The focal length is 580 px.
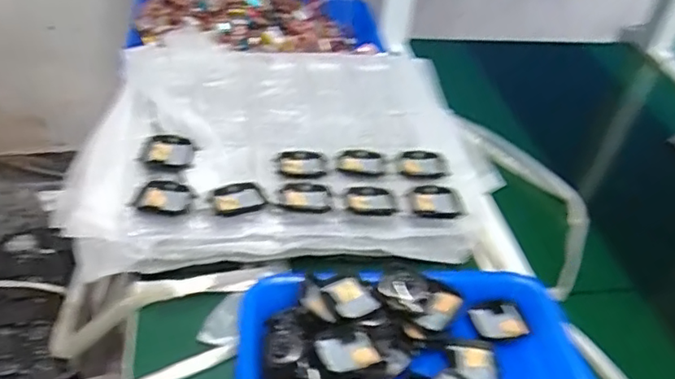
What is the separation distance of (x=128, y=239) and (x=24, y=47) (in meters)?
1.111

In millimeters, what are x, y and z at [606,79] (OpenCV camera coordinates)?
(435, -178, 944)

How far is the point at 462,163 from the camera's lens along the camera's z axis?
0.550 m

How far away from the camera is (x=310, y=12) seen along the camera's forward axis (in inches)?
29.24

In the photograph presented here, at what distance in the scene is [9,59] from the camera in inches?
53.81

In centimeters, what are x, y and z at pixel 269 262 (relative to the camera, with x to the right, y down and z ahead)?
(-5.6, 6.0, 48.5)

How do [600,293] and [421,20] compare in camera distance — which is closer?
[600,293]

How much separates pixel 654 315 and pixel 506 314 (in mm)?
631

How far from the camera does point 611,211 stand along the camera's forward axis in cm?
96.8

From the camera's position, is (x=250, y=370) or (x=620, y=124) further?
(x=620, y=124)

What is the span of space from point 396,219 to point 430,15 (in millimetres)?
1067

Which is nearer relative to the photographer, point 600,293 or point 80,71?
point 600,293

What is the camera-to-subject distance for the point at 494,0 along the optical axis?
1.431 meters

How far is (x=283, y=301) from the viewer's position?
0.453 m

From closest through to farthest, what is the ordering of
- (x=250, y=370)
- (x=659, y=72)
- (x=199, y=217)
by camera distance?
(x=250, y=370) → (x=199, y=217) → (x=659, y=72)

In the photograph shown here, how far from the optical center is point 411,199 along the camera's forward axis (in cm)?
50.9

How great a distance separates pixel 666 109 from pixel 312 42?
56.7cm

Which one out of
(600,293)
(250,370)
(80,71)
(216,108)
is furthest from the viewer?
(80,71)

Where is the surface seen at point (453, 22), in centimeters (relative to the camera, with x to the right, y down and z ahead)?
(28.9, -41.6, 145.3)

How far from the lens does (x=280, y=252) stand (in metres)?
0.484

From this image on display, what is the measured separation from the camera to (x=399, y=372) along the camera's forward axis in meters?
0.421

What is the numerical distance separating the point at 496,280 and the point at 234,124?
0.934ft

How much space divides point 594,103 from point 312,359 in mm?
757
